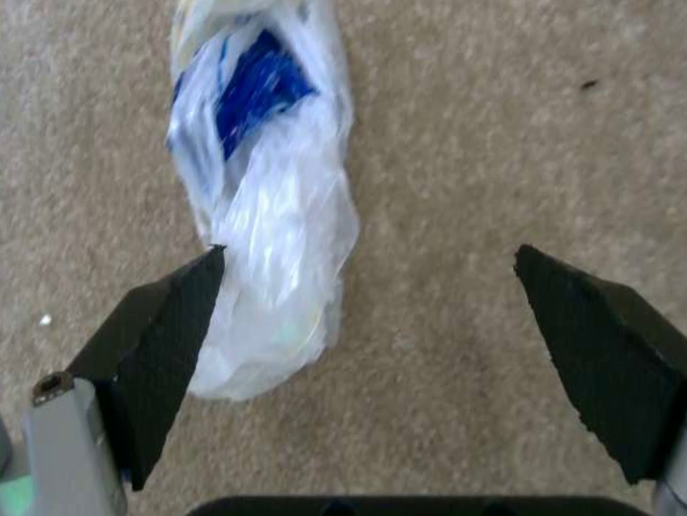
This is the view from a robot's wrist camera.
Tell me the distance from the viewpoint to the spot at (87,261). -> 0.192 meters
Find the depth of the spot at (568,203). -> 0.161 meters
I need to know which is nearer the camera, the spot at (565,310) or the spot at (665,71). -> the spot at (565,310)
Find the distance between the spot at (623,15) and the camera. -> 0.176 meters
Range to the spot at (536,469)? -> 0.139 meters
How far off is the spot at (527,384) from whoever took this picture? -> 0.147 meters
